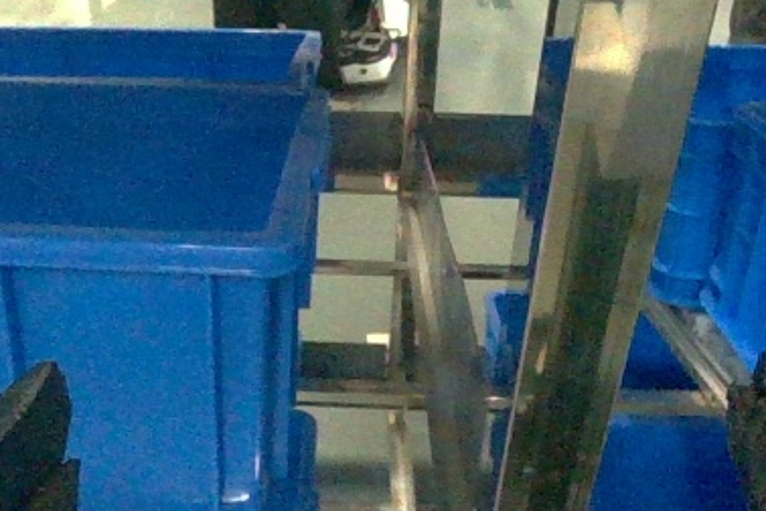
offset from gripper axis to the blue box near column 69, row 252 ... Left 0.128 m, then down 0.142 m
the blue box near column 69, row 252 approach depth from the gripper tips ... 0.226 m
